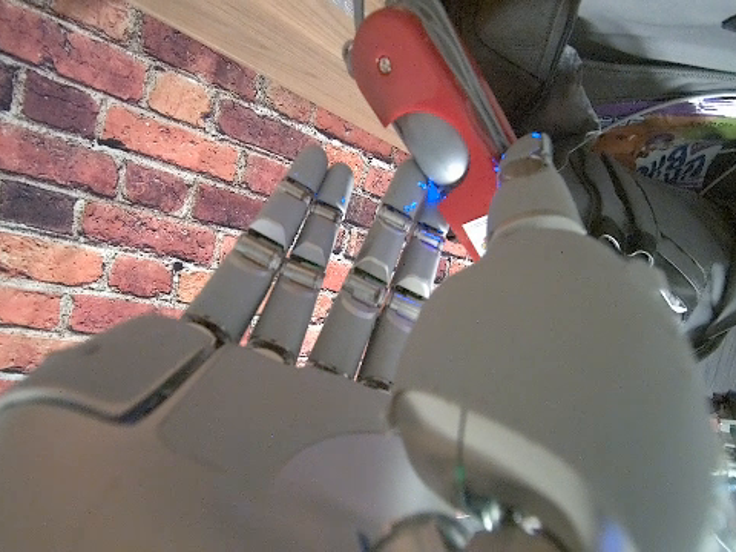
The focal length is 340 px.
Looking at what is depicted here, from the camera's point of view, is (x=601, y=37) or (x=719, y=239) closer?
(x=601, y=37)

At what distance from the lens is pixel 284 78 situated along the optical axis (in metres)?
0.58

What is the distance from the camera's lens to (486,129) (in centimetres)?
12.3

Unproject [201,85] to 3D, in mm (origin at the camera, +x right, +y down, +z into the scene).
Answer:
(-273, -288, 556)

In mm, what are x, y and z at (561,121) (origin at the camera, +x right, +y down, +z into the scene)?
(147, -108, 270)

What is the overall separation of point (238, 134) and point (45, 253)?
13.35 inches

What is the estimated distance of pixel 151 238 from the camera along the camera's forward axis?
0.55 metres

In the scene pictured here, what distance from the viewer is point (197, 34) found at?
0.51 metres

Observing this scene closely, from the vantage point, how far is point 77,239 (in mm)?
504

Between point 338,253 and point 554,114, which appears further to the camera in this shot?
point 338,253

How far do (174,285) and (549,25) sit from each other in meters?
0.60

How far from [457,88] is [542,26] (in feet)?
0.45

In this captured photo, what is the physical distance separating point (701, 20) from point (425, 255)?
0.24m

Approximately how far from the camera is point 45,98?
1.517 ft

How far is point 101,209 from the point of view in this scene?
0.51m

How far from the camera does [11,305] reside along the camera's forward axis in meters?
0.48
